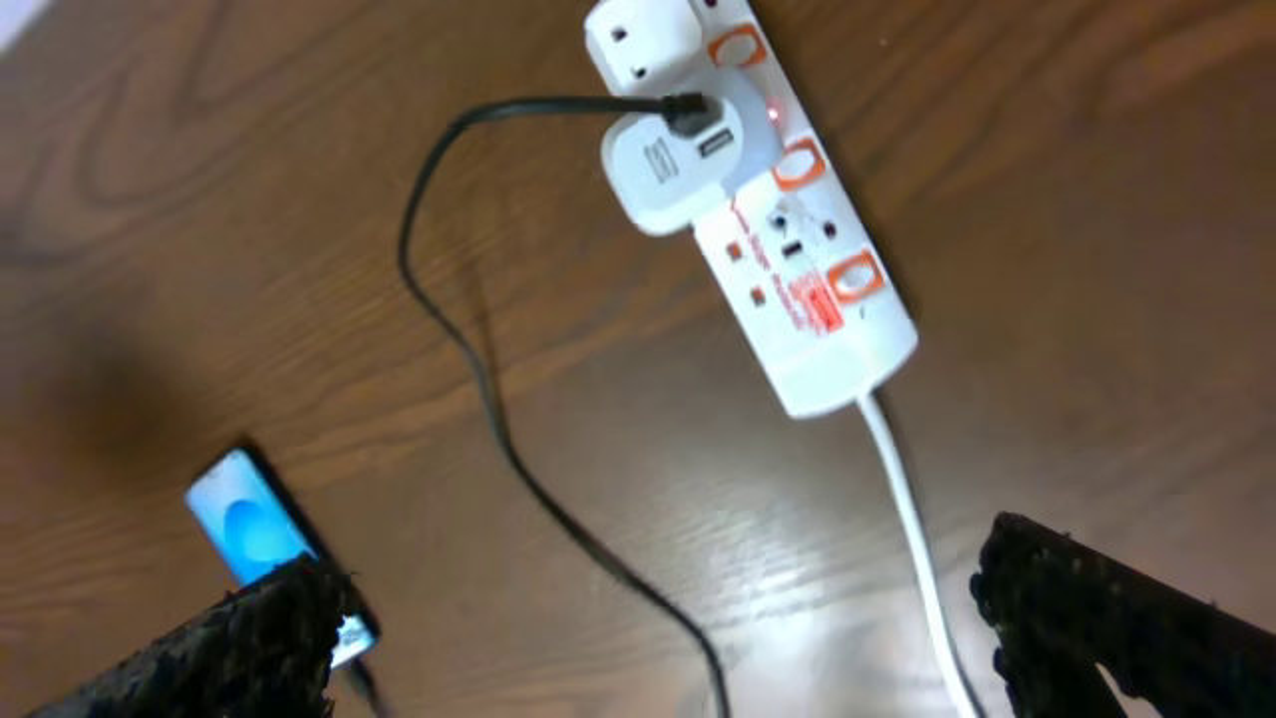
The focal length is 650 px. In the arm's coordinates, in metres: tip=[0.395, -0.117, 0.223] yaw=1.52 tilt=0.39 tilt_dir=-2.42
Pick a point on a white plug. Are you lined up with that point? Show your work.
White plug: at (668, 148)
Spot straight below the gripper: (763, 367)
Gap right in the image ≈ -0.036 m
Gap up in the image ≈ 0.090 m
Image right, in the arm's axes = (cos(yaw), sin(yaw)) = (cos(1.52), sin(1.52)) = (0.051, 0.999)
Image up, in the arm's axes = (-sin(yaw), cos(yaw)) = (-0.999, 0.051)
Move = gap right × image right + gap up × image up = -0.036 × (0.051, 0.999) + 0.090 × (-0.999, 0.051) = (-0.092, -0.031) m
New position = tip + move = (0.395, -0.117) + (-0.092, -0.031) = (0.303, -0.148) m
Distance to move = √((-0.092)² + (-0.031)²) = 0.097 m
Lined up (within 0.02 m)? 0.097 ≥ 0.02, so no
